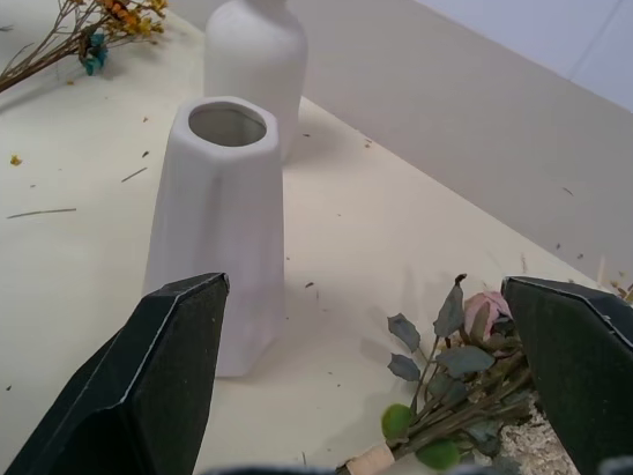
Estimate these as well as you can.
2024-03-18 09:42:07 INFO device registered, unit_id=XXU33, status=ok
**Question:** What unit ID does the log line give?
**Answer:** XXU33

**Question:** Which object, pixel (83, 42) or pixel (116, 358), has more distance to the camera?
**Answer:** pixel (83, 42)

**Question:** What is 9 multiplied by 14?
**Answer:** It is 126.

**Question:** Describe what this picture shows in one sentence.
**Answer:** Two dark gripper fingers reach over a pale surface holding two white vases, a bunch of dried flowers with a pink bloom, and another bunch with orange flowers, with small plant bits scattered around.

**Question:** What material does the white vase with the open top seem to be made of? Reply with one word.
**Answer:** Ceramic

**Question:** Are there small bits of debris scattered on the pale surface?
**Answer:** Yes, there are.

